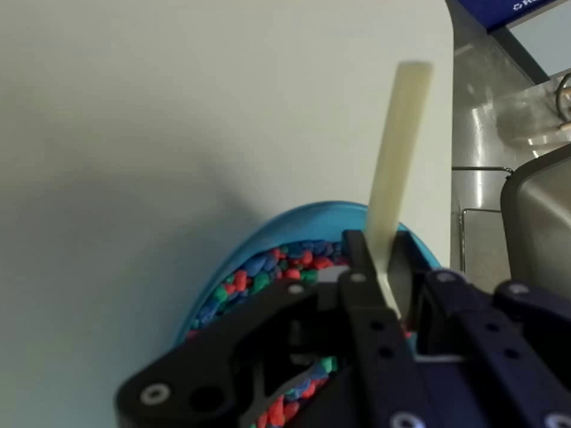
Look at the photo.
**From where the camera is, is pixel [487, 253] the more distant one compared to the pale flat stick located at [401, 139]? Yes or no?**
yes

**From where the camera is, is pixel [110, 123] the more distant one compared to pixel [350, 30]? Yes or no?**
no

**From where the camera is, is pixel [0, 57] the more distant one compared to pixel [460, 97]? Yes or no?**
no

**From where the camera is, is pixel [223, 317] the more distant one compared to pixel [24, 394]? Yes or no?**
no

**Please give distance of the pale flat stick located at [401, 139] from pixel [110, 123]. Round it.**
5 inches

